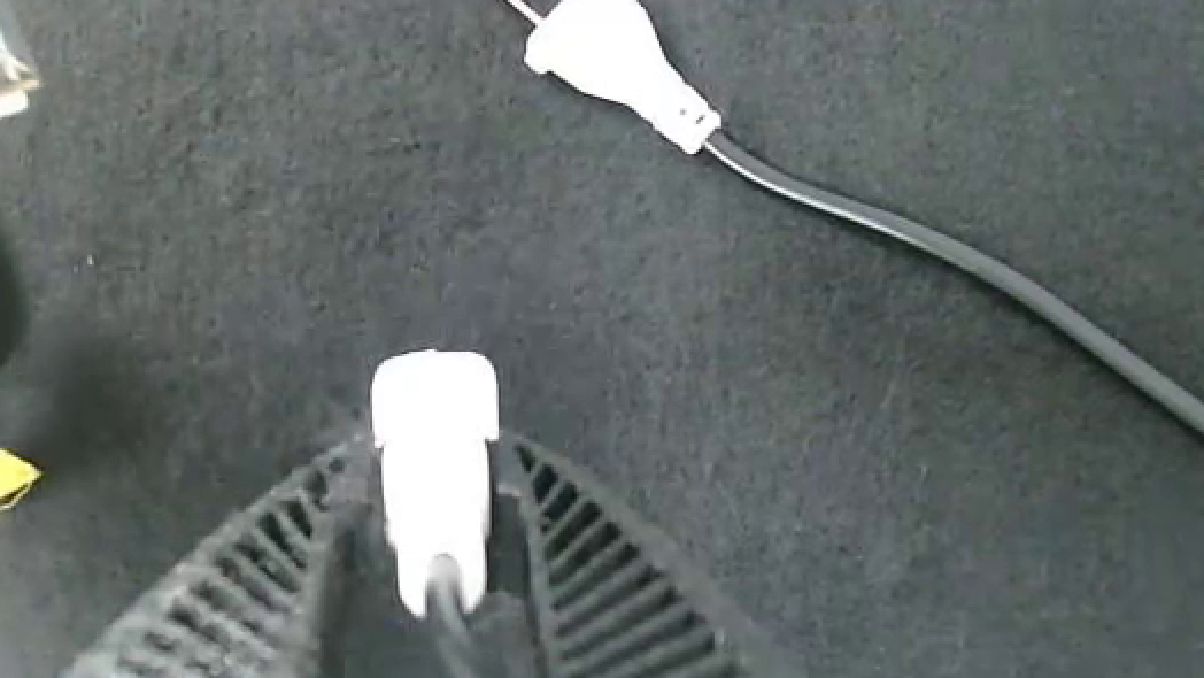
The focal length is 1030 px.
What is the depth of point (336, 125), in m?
0.22
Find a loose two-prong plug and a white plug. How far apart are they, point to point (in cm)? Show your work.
Loose two-prong plug: pixel (610, 37), depth ~ 20.6 cm
White plug: pixel (430, 442), depth ~ 12.7 cm
Offset across the image ~ 7.8 cm
Depth offset = 20.6 - 12.7 = 7.9 cm
Distance = sqrt(offset across the image**2 + depth offset**2) = sqrt(7.8**2 + 7.9**2) = 11.1 cm
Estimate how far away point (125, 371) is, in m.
0.23
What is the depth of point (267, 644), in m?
0.10
